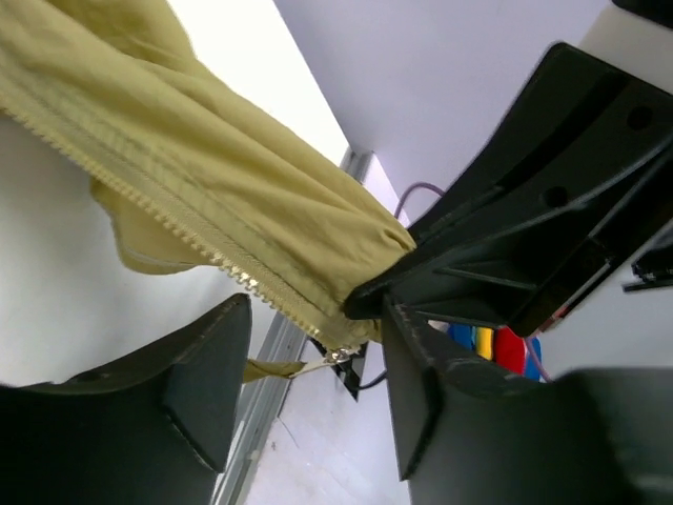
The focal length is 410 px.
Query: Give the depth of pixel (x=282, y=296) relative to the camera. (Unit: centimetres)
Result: Somewhere near 14.4 cm.
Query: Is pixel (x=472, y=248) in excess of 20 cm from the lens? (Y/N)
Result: N
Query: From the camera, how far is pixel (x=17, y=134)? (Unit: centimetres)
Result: 23.1 cm or so.
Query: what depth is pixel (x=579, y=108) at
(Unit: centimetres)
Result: Estimated at 14.1 cm.
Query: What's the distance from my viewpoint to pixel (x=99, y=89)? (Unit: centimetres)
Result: Roughly 13.5 cm.
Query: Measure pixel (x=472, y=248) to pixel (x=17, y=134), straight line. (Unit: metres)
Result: My estimate is 0.251 m.
